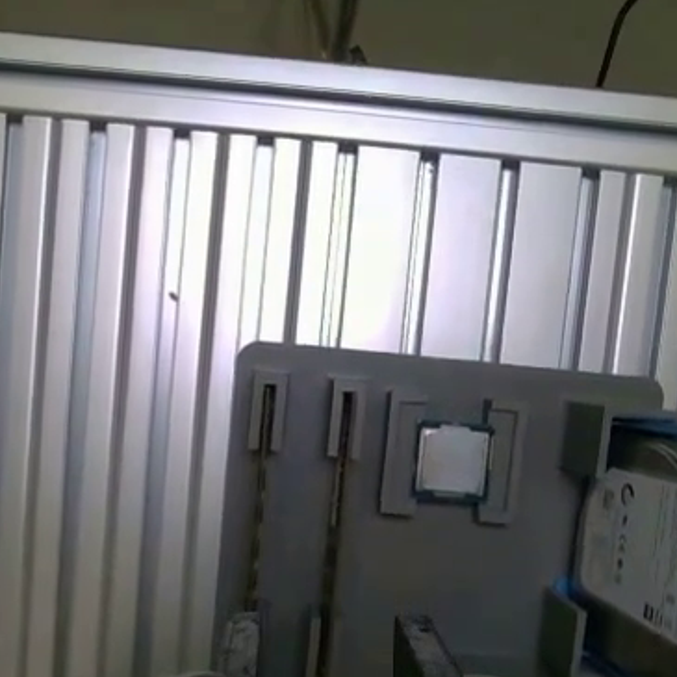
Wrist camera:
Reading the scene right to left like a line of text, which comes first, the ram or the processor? the processor
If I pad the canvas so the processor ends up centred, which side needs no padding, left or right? left
